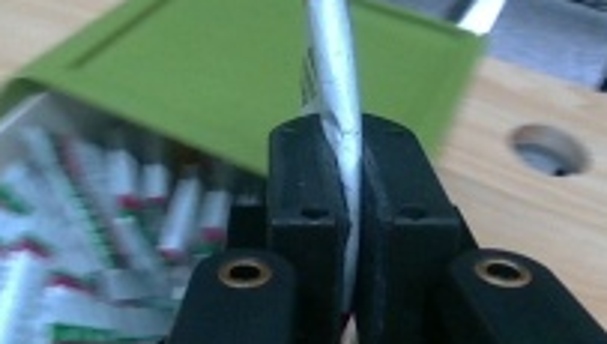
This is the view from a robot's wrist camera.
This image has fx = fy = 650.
Give a pixel on a packet, and its distance along the optical axis in centimeters. Not visible? Then just say "None".

[330, 55], 10.1 centimetres

